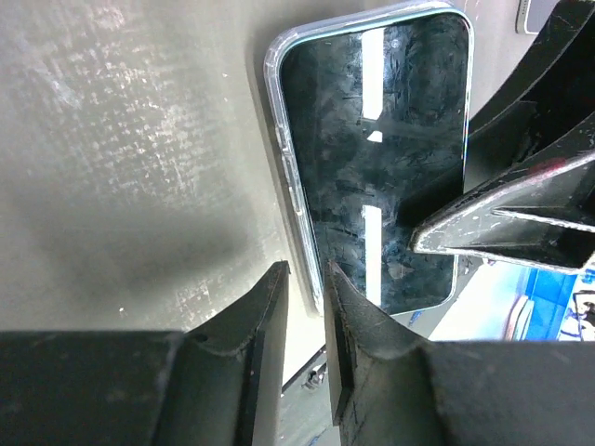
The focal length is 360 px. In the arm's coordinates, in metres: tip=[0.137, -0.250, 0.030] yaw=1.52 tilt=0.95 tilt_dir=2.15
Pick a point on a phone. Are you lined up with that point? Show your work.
Phone: at (368, 87)
Going straight down, the gripper lands at: (270, 255)
Gap right in the picture ≈ 0.020 m
Gap up in the picture ≈ 0.070 m
Picture right, in the arm's axes = (cos(yaw), sin(yaw)) = (cos(1.52), sin(1.52)) = (0.051, 0.999)
Picture up, in the arm's axes = (-sin(yaw), cos(yaw)) = (-0.999, 0.051)
Move = gap right × picture right + gap up × picture up = 0.020 × (0.051, 0.999) + 0.070 × (-0.999, 0.051) = (-0.069, 0.024) m
Goal = tip + move = (0.137, -0.250) + (-0.069, 0.024) = (0.068, -0.226) m
Distance to move = √((-0.069)² + 0.024²) = 0.073 m
Lined up (within 0.02 m)? 0.073 ≥ 0.02, so no
